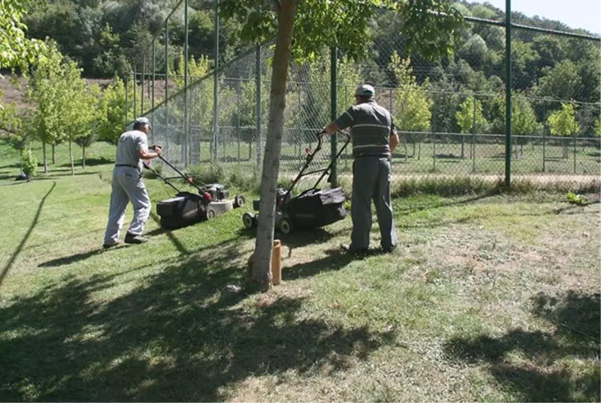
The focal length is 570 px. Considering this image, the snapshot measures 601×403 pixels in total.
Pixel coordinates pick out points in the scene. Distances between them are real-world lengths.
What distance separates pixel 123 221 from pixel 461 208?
5563mm

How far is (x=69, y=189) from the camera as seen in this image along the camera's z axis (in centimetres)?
1866

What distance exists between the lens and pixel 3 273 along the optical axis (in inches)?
266

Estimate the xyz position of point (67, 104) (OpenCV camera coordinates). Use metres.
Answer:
(-12.84, -5.35, 31.25)

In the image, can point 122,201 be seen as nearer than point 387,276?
No

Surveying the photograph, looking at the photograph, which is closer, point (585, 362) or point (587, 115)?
point (585, 362)

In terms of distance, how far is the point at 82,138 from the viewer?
39.5 metres

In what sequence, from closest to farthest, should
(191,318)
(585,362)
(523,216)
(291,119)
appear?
(585,362) < (191,318) < (523,216) < (291,119)

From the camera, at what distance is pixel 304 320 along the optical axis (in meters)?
4.36

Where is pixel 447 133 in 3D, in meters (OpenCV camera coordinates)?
(4.29, -1.99, 16.45)

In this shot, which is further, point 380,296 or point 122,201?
point 122,201

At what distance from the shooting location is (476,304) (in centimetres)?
455

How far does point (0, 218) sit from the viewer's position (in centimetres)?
1230

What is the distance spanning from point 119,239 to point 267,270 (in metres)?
3.96

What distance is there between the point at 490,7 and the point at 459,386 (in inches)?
303

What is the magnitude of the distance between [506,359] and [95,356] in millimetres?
2797

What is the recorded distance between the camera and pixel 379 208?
6.05 metres

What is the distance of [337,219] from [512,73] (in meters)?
4.52

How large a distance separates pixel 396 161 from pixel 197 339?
1277 centimetres

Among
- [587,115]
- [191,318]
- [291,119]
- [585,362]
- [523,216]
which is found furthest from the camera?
[587,115]

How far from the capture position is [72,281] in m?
6.12

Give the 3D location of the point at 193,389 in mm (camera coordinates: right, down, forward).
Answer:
(-653, 1145, 3457)

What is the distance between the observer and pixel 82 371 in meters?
3.80
